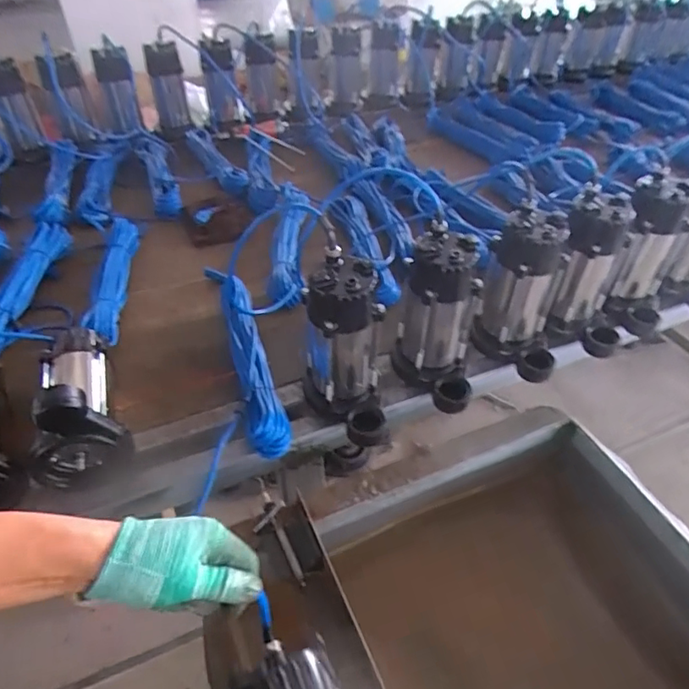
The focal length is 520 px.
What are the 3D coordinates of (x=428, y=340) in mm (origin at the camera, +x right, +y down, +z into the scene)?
(125, -6, 775)

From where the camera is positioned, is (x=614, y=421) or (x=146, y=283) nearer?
(x=146, y=283)

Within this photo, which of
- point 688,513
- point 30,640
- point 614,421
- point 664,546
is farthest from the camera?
point 614,421

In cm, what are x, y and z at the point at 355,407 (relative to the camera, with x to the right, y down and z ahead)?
(1.7, 9.2, 76.1)

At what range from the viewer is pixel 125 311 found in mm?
990

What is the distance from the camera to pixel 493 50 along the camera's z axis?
1.59m

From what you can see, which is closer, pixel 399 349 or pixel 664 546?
pixel 664 546

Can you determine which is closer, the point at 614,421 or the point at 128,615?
the point at 128,615

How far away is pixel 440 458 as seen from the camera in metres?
0.73

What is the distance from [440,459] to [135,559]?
1.450ft

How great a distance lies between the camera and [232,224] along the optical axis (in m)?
1.08

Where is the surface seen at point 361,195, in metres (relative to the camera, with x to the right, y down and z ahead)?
(0.039, -0.337, 1.176)

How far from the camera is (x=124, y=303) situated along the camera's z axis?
3.298 feet

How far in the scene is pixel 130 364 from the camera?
0.87 m

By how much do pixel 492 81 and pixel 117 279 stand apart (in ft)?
4.36

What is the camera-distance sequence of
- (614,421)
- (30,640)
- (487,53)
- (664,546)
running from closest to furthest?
(664,546)
(30,640)
(487,53)
(614,421)

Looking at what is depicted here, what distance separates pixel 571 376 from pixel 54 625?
1.82 m

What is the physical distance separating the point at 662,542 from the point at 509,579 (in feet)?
0.66

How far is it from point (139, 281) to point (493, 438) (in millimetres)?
730

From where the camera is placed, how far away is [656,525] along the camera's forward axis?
679 millimetres

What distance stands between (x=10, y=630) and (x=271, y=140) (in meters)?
1.38

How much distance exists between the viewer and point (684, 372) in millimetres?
1780

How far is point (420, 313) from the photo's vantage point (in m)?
0.75
